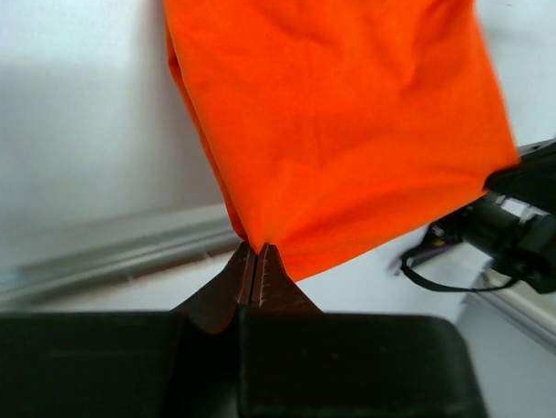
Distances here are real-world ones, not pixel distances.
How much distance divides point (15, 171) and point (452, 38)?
0.271 meters

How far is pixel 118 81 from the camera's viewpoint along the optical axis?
0.521 feet

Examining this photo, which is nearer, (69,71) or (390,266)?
(69,71)

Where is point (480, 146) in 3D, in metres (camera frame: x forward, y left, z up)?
(0.251, -0.142, 0.044)

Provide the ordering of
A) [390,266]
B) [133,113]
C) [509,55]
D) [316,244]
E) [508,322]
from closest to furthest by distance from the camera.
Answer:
[133,113], [316,244], [509,55], [390,266], [508,322]

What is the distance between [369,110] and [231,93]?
0.094 metres

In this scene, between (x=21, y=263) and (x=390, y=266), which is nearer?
(x=21, y=263)

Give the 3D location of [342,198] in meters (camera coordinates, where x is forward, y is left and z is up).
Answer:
(0.208, -0.037, 0.006)

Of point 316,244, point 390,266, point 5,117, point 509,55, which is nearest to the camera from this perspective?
point 5,117

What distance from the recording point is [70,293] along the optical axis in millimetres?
199

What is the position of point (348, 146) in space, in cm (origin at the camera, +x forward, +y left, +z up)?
(21.9, -4.3, 3.8)

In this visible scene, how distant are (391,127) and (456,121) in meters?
0.052

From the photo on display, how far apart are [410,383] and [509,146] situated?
0.276 metres

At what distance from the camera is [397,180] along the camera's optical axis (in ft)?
0.756

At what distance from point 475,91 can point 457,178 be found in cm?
6.1

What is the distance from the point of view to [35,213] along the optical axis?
0.545ft

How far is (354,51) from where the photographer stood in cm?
22.0

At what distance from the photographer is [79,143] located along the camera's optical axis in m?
0.163

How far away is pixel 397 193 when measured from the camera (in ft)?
0.755

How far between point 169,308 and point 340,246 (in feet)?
0.428

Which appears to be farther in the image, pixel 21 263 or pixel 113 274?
pixel 113 274

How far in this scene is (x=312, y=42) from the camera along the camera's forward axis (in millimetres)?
205

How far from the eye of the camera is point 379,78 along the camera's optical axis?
0.231 meters
